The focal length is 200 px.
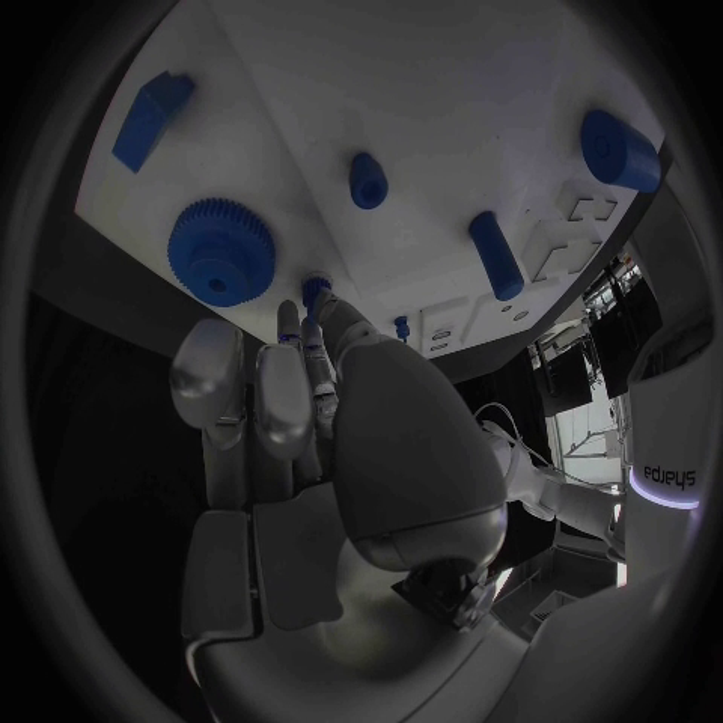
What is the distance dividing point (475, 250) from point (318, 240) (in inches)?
3.83

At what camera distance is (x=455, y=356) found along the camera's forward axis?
0.368m

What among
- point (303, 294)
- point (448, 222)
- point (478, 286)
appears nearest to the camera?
point (448, 222)

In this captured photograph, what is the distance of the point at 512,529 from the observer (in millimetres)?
945

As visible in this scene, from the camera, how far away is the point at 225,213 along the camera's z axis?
0.232ft

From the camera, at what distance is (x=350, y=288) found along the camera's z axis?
15.0 centimetres

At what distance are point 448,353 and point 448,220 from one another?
0.281 metres

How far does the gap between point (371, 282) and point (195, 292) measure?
0.356 feet

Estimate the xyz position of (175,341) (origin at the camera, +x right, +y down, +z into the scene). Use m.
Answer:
(-0.191, -0.017, 0.161)

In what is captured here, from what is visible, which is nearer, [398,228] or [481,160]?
[481,160]

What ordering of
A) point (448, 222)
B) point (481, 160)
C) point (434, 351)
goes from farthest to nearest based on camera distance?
point (434, 351) → point (448, 222) → point (481, 160)

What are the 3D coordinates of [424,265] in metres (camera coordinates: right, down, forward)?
(0.042, -0.048, 0.118)

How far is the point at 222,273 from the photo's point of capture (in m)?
0.083

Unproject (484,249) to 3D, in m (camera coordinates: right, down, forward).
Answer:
(0.065, -0.046, 0.085)

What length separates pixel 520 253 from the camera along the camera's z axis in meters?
0.129

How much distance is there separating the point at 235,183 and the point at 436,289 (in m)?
0.160

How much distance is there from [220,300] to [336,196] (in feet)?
0.269

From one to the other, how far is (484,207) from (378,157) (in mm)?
61

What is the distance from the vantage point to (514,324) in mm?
251

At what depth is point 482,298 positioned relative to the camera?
183mm

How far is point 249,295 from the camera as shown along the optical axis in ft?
0.361

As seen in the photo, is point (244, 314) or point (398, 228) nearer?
point (398, 228)
